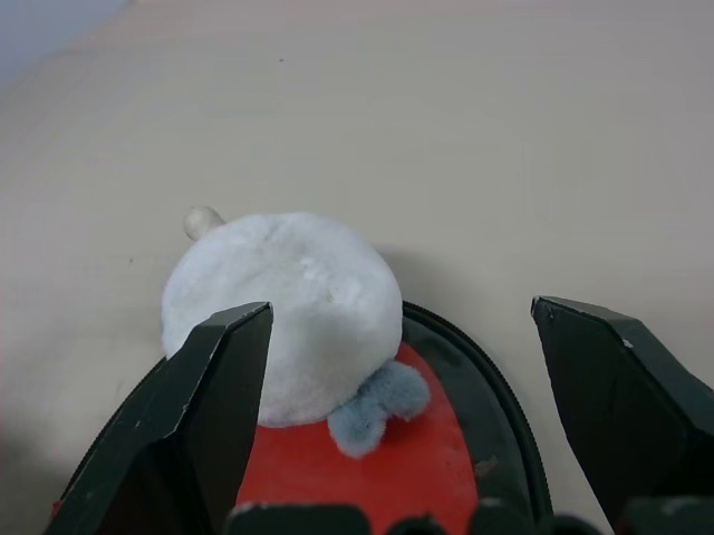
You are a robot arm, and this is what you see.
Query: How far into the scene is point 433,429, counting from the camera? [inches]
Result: 5.8 in.
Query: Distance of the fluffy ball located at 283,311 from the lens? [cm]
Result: 13.1 cm.
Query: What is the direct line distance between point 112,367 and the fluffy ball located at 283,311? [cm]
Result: 12.7 cm.
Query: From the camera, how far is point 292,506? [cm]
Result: 5.1 cm.
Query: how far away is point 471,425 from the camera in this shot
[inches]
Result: 5.7 in.
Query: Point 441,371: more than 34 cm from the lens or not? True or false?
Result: False.
